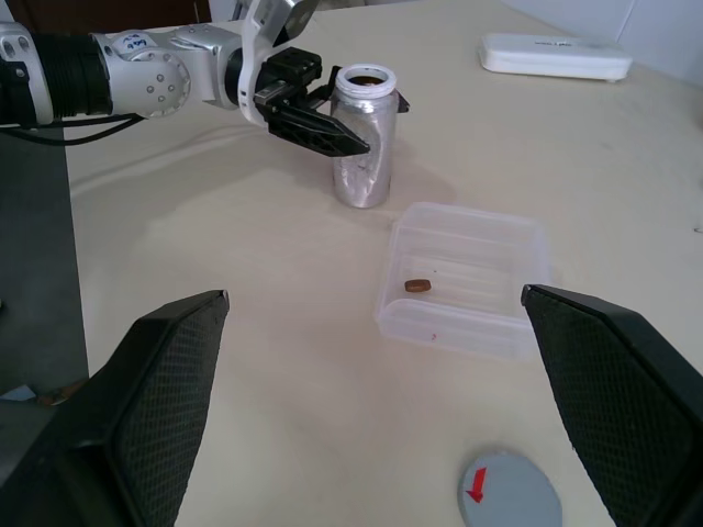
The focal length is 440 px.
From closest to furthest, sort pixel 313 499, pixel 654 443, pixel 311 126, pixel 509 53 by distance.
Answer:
pixel 654 443, pixel 313 499, pixel 311 126, pixel 509 53

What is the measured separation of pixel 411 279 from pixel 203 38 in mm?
251

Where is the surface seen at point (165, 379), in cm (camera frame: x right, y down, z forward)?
(-2.8, 1.8, 6.7)

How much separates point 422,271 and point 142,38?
0.906 ft

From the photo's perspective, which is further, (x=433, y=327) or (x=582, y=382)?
(x=433, y=327)

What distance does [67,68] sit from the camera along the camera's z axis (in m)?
0.299

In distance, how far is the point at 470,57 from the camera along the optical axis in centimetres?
65.4

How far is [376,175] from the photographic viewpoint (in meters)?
0.371

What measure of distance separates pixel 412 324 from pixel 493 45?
1.666ft

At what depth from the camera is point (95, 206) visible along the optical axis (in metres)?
0.393

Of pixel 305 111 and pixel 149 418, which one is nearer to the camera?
pixel 149 418

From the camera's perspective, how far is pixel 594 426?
74 mm

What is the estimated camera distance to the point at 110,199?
401 mm

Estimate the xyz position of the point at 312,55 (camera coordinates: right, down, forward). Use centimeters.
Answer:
(-2.8, -16.8, 35.5)

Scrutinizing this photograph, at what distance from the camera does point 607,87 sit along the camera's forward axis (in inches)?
23.72

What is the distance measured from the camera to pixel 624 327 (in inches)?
2.78

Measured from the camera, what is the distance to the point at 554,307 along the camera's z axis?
0.298ft

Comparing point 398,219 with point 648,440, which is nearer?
point 648,440

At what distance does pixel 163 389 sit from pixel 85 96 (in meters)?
0.324

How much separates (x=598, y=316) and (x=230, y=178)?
0.393 m

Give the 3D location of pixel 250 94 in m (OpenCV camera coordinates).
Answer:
(-0.074, -0.128, 0.336)

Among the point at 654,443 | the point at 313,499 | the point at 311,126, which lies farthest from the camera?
the point at 311,126

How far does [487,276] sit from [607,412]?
26.9 centimetres
